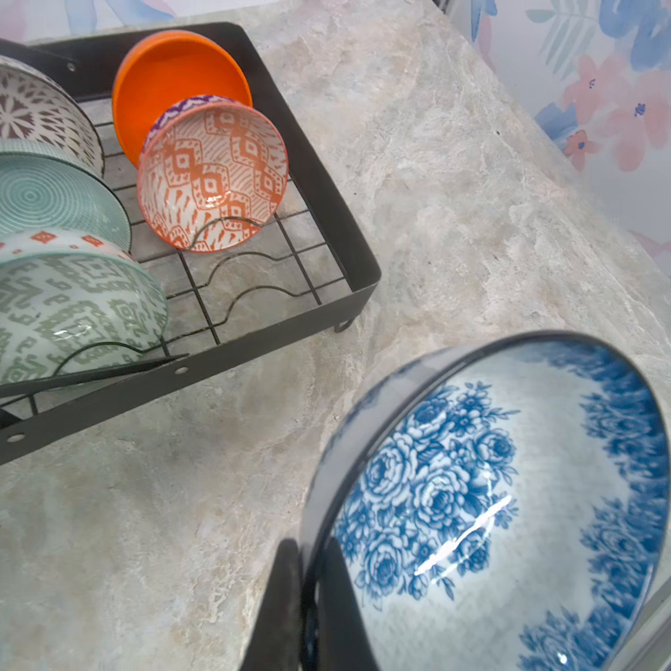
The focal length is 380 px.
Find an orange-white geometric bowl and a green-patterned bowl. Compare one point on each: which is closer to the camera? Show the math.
Orange-white geometric bowl: pixel (212, 178), depth ≈ 32.9 cm
Green-patterned bowl: pixel (10, 185), depth ≈ 26.1 cm
Comparison: 26.1 < 32.9
Closer: green-patterned bowl
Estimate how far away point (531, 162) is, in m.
0.460
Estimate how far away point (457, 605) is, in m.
0.136
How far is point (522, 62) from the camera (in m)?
0.536
